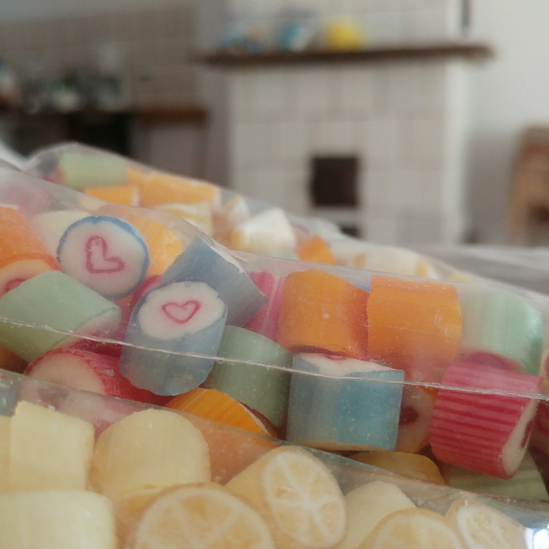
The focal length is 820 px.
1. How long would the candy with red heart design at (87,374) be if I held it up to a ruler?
0.7 inches
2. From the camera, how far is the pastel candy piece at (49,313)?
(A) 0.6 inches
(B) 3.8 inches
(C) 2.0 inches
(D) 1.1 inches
B
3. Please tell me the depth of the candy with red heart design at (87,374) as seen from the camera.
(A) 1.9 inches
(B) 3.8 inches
B
